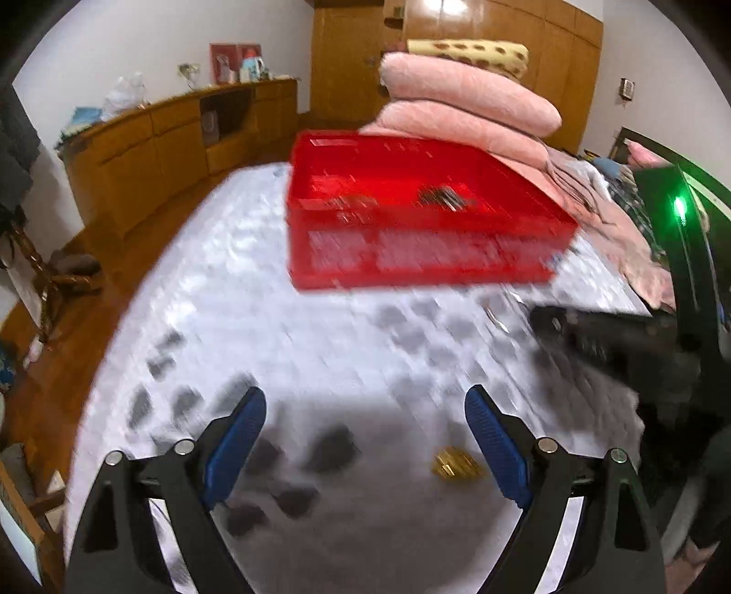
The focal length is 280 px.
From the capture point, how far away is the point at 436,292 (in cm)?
21.0

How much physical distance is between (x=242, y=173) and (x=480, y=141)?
805mm

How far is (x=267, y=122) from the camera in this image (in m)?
1.839

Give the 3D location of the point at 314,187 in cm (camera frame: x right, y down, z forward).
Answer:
(-6.5, -15.7, 32.8)

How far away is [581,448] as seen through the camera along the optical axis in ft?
0.407

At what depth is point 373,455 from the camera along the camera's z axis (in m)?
0.125

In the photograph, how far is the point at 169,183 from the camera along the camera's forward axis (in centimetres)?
117.8

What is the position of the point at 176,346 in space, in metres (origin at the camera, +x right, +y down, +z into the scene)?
(-0.125, 0.023, 0.154)

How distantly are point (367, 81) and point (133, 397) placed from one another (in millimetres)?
3923

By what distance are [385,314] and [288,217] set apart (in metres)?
0.089

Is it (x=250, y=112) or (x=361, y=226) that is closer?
(x=361, y=226)

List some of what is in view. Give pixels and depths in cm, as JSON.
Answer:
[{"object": "long wooden cabinet", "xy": [159, 151], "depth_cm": 100.8}, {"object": "tin", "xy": [411, 256], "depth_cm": 18.5}]

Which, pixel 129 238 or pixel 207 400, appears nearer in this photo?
pixel 207 400

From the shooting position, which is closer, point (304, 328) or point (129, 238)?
point (304, 328)

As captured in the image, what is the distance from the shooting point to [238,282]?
0.655ft

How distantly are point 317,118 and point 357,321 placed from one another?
13.486ft

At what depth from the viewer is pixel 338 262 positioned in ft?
0.592

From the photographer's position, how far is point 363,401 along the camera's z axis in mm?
145
